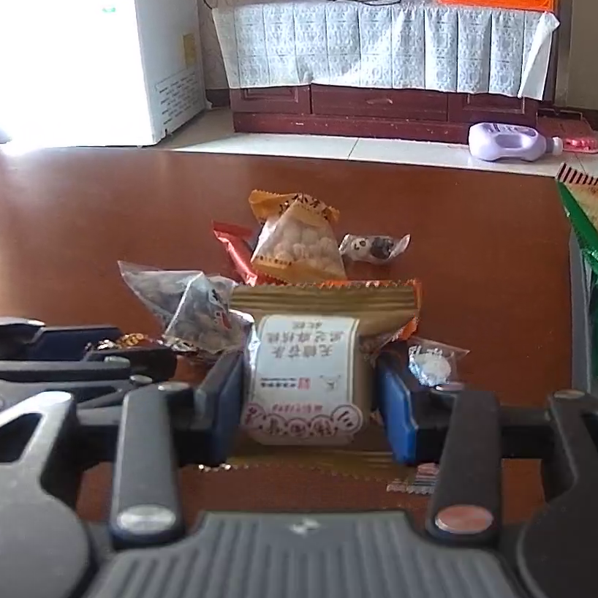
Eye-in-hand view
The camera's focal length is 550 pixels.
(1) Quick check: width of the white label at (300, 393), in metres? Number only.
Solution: 0.023
